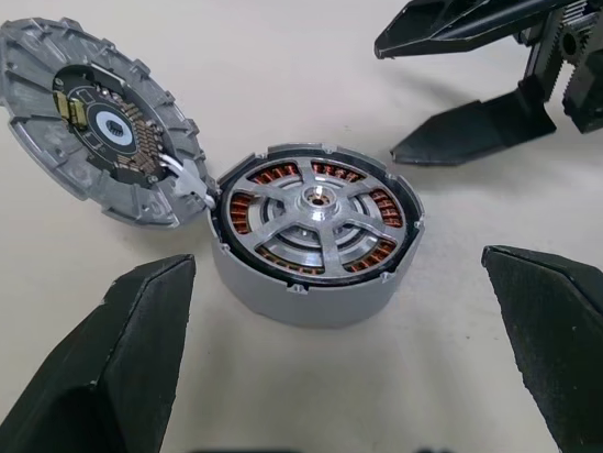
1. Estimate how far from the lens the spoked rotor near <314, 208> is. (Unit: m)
In this image, the depth of the spoked rotor near <314, 208> is roughly 0.185 m.
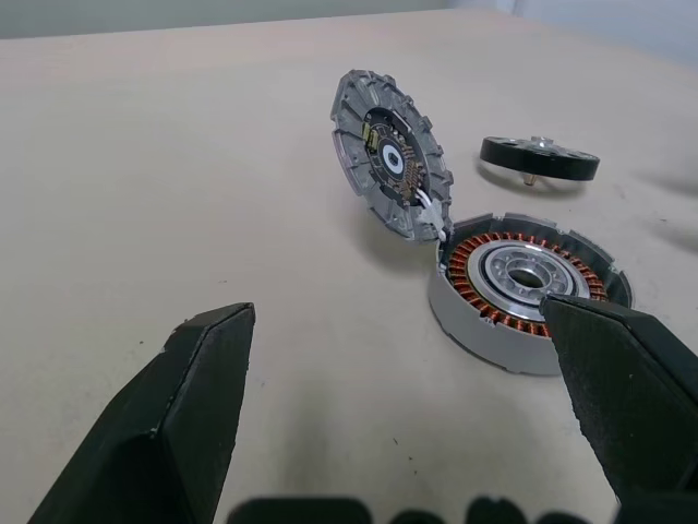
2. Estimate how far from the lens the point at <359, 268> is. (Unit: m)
In this image, the depth of the point at <359, 268> is roughly 0.233 m.
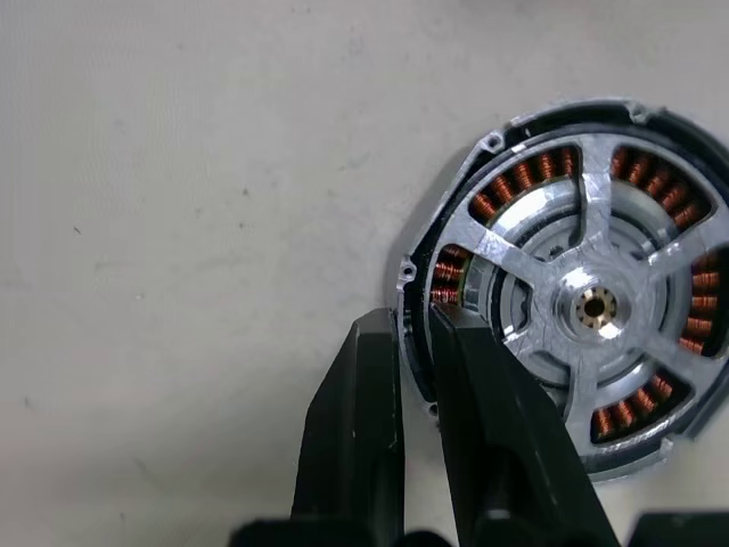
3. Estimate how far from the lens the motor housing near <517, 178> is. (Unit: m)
In this image, the depth of the motor housing near <517, 178> is roughly 0.106 m.
